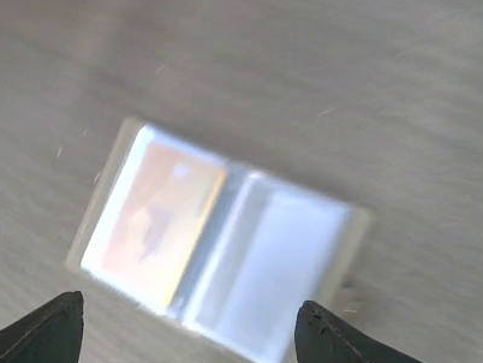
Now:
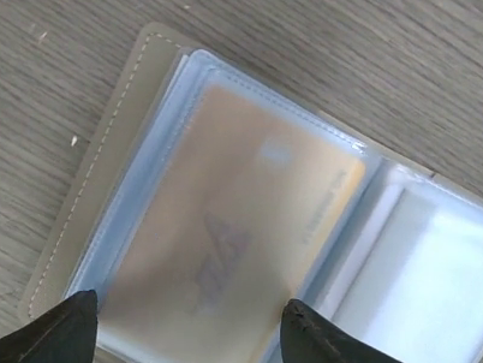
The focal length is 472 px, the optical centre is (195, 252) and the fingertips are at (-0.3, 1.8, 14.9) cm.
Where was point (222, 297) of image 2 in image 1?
[156, 250]
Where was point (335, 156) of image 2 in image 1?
[211, 169]
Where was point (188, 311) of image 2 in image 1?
[140, 259]
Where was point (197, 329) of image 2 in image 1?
[144, 269]
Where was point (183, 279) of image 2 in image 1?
[137, 242]
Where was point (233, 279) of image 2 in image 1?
[162, 240]
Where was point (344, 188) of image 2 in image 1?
[217, 185]
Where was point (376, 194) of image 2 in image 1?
[237, 187]
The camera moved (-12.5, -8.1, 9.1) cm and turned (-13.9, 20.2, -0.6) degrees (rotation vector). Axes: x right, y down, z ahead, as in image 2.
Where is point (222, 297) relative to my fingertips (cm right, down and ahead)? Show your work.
Same point in image 1: (156, 250)
Lens distortion: small
Corrected for the turn = (156, 250) rotated by (13.9, -20.2, 0.6) degrees = (-29, 124)
Shift in x = -29 - 222 = -251 px
Pixels from centre = -29 - 195 = -224 px
Depth = (focal length * move right - pixels from centre * move ahead) / shift = (472 * (-12.5) - (-224) * 9.1) / (-251) = (-5900 - (-2038.4)) / (-251) = -3861.6 / (-251) = 15.4 cm
Right of the camera = (x - centre x) * depth / focal length = (222 - 195) * 15.4 / 472 = 0.9 cm
Down from the camera = (y - centre y) * depth / focal length = (297 - 252) * 15.4 / 472 = 1.5 cm
From the fingertips = (right, down, depth) - fingertips = (0.9, 1.5, 15.4) - (-0.3, 1.8, 14.9) = (1.2, -0.3, 0.5) cm
If I closed now, would that point be between the fingertips? maybe
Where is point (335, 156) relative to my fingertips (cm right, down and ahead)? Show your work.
Same point in image 1: (211, 169)
Lens distortion: small
Corrected for the turn = (211, 169) rotated by (13.9, -20.2, 0.6) degrees = (34, 33)
Shift in x = 34 - 335 = -301 px
Pixels from centre = 34 - 195 = -161 px
Depth = (focal length * move right - pixels from centre * move ahead) / shift = (472 * (-12.5) - (-161) * 9.1) / (-301) = (-5900 - (-1465.1)) / (-301) = -4434.9 / (-301) = 14.7 cm
Right of the camera = (x - centre x) * depth / focal length = (335 - 195) * 14.7 / 472 = 4.4 cm
Down from the camera = (y - centre y) * depth / focal length = (156 - 252) * 14.7 / 472 = -3.0 cm
From the fingertips = (right, down, depth) - fingertips = (4.4, -3.0, 14.7) - (-0.3, 1.8, 14.9) = (4.7, -4.8, -0.2) cm
If I closed now, would that point be between the fingertips? no
